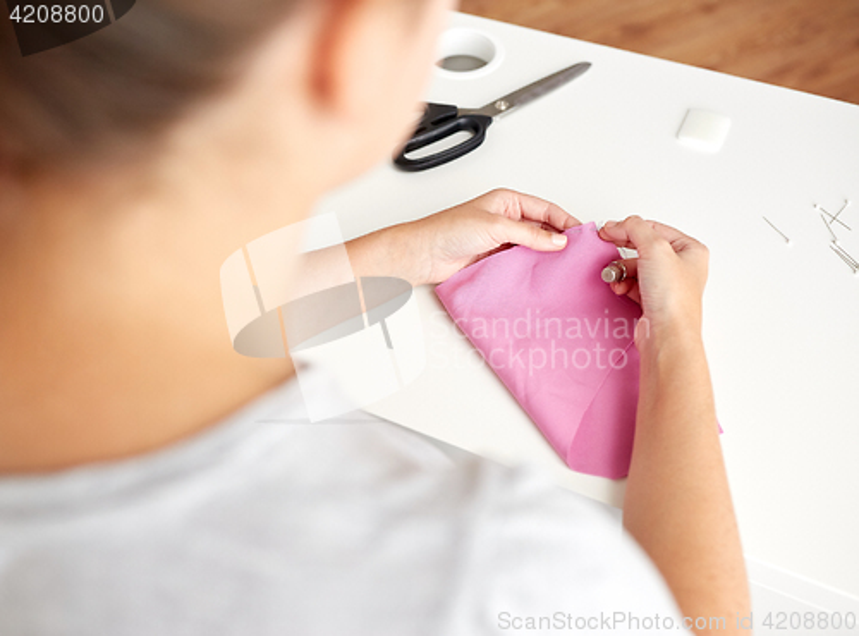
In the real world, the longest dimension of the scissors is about 20.4 cm.
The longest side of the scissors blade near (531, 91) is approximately 13.1 cm.
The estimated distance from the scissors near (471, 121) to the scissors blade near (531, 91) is 7.4 cm.
